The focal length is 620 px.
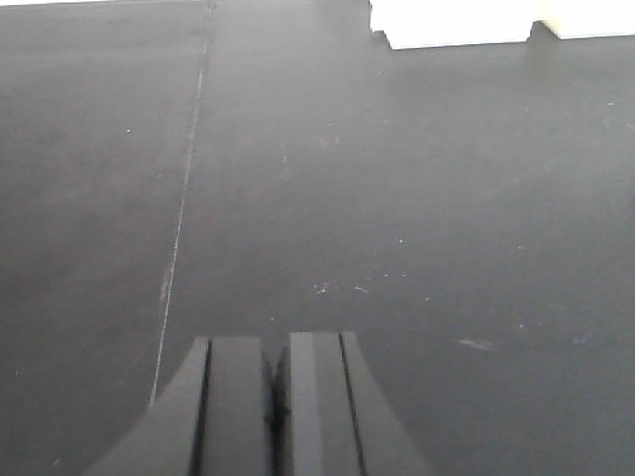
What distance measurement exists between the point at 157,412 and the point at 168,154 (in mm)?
382

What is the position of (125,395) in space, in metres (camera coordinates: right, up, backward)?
(-0.087, -0.072, -0.282)

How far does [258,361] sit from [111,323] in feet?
0.772

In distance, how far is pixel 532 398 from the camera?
11.18 inches

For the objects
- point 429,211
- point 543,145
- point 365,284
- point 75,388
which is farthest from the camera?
point 543,145

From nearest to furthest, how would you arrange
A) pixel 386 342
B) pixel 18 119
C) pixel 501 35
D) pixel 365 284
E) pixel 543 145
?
pixel 386 342, pixel 365 284, pixel 543 145, pixel 18 119, pixel 501 35

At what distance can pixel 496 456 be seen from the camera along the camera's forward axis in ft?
0.859

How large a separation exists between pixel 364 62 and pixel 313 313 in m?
0.328

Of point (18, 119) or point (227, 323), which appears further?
point (18, 119)

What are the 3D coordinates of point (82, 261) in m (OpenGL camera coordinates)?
(-0.136, -0.014, -0.355)

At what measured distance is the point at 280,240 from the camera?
0.371m

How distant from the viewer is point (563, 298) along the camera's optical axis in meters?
0.331

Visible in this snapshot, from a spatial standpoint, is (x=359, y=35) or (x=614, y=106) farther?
(x=359, y=35)

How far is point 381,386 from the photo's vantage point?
28.7cm

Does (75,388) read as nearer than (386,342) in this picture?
Yes

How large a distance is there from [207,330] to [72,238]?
0.394ft

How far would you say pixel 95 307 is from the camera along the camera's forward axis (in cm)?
32.6

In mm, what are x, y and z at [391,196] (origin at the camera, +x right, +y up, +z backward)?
(48, 27, -406)

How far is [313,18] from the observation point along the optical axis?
0.675 meters

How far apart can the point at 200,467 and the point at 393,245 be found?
0.293 meters

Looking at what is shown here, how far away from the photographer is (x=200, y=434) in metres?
0.085

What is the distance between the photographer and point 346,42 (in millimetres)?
617

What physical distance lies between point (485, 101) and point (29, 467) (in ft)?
1.349
